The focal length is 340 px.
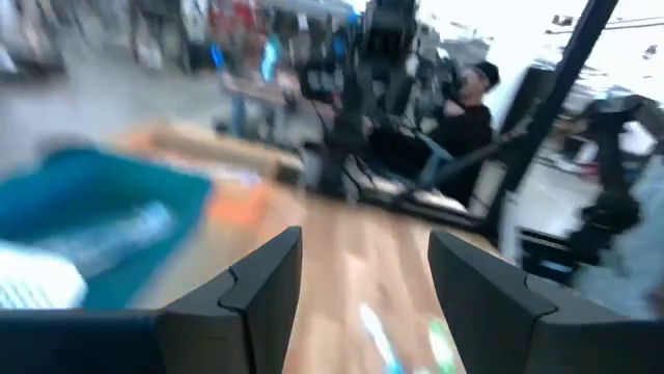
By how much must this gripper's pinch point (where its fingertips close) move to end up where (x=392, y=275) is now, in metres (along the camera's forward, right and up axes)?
(0.396, 0.078, -0.110)

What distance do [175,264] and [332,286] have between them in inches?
7.81

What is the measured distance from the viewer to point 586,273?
2.470ft

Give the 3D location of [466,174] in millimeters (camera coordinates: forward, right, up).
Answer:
(684, 270, 33)

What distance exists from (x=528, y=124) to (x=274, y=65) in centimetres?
181.2

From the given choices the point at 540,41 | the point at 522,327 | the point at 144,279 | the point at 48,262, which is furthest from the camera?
the point at 540,41

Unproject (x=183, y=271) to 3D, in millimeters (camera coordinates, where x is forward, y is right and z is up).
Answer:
(399, -180, -97)

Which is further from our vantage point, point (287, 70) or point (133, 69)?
point (133, 69)

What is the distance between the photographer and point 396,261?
54.8 cm

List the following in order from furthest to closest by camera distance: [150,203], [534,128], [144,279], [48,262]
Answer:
[534,128]
[150,203]
[144,279]
[48,262]

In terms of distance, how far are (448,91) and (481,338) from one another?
40.1cm

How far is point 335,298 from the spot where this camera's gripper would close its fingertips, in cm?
33.7

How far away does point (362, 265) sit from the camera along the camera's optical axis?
0.51 metres

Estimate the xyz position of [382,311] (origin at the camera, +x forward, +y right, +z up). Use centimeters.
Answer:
(42.7, 6.1, -15.4)

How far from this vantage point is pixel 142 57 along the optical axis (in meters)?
4.69

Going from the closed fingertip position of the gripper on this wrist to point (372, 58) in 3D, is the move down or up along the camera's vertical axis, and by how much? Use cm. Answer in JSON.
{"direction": "up", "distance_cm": 18.1}

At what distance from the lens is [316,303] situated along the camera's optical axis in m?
0.41

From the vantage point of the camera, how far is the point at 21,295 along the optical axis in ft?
0.79

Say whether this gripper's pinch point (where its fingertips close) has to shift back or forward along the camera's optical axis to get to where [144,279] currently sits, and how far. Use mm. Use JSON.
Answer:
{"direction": "forward", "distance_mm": 255}

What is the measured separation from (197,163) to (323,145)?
24.9cm

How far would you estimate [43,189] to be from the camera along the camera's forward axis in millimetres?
401

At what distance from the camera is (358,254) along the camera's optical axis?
1.773ft

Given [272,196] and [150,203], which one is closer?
[150,203]

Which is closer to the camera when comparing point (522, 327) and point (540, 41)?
point (522, 327)

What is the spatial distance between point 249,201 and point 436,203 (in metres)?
0.47

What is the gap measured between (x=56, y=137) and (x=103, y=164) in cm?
272.8

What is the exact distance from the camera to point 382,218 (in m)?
0.69
